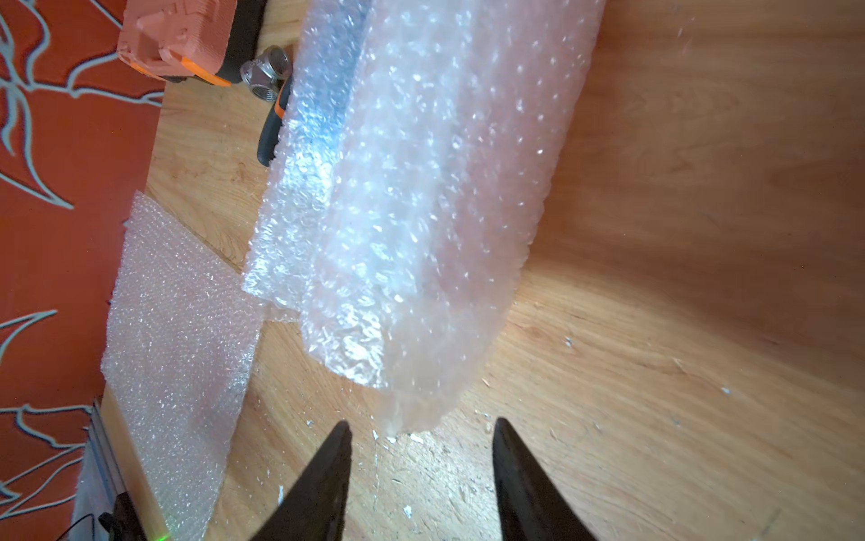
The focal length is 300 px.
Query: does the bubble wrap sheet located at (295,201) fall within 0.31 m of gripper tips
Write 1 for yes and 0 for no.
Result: 1
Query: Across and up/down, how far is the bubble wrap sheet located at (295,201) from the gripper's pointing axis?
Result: left by 0.076 m / up by 0.039 m
